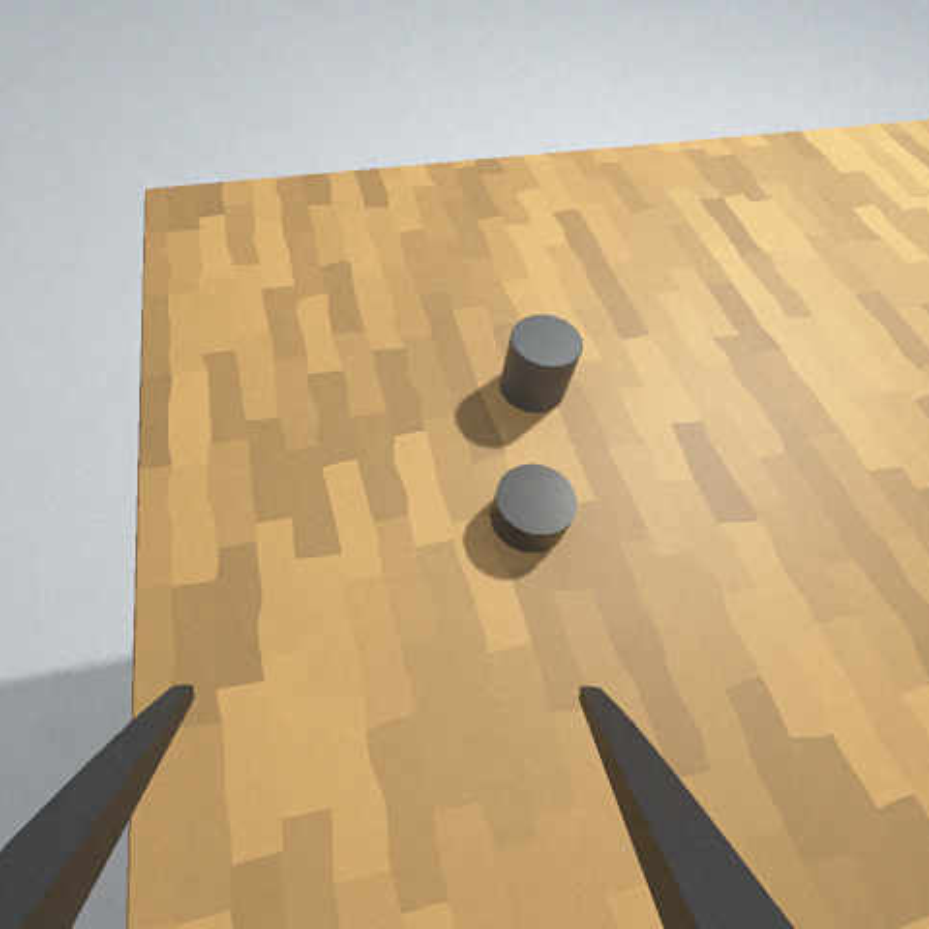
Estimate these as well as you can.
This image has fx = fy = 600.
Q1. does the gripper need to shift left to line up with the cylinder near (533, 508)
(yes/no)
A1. no

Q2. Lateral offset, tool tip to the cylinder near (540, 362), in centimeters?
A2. 8.3 cm right

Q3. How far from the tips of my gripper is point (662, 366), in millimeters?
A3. 370 mm

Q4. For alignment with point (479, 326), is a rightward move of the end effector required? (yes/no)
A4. yes

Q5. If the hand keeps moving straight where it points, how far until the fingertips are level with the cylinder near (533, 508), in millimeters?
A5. 199 mm

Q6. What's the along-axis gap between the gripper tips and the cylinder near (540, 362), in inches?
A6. 9.8 in

